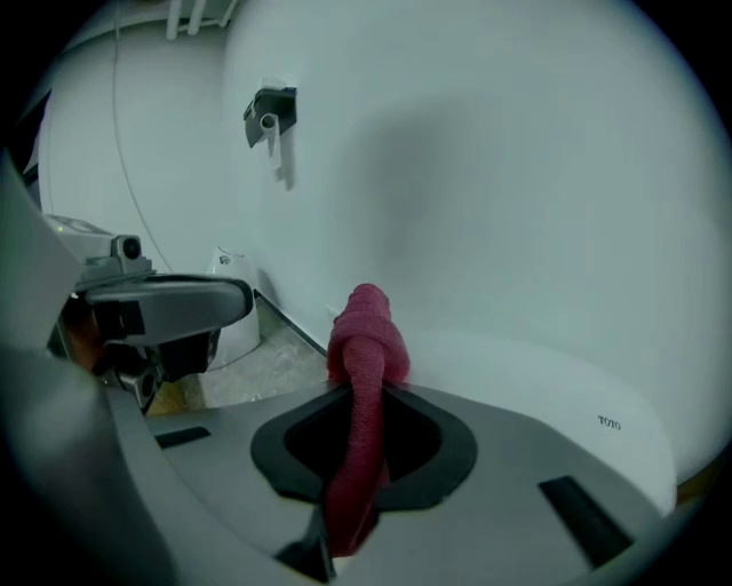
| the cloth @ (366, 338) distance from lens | 0.104 meters |
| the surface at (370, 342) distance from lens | 0.103 meters |
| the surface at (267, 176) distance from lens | 0.558 meters |
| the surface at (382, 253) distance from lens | 0.367 meters |
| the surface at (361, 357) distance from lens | 0.098 meters |
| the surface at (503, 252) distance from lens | 0.211 meters |
